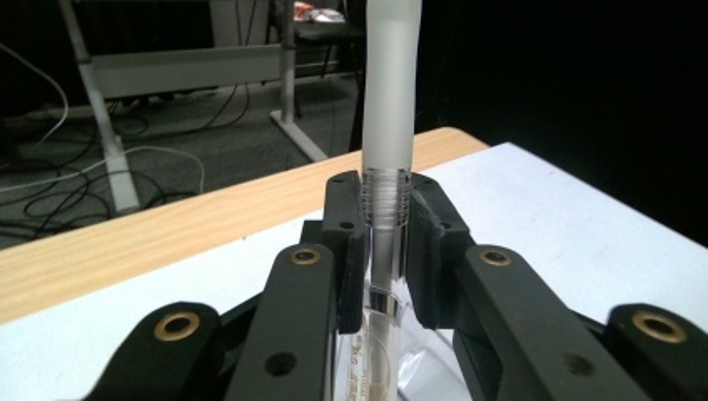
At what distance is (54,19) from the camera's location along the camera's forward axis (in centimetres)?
133.3

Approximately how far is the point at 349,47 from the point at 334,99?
49.6cm

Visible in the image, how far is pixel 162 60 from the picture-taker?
1.351 metres

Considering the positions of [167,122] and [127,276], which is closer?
[127,276]

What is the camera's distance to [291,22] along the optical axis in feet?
4.975

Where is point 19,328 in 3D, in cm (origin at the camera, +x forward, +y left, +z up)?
(22.6, 21.0, -8.0)

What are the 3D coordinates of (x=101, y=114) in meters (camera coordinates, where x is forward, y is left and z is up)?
(1.297, 0.915, 0.311)

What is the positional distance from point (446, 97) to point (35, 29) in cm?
151.0

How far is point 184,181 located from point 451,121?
1.037m

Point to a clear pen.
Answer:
(388, 167)

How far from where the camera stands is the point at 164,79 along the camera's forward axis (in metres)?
1.392

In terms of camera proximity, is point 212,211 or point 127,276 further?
point 212,211

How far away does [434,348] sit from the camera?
0.251 m

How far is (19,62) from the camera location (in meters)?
1.348

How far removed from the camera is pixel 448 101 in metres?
1.273

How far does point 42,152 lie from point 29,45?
1.292 feet

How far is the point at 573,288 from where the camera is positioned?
1.020 feet

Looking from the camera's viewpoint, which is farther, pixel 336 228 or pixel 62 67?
pixel 62 67
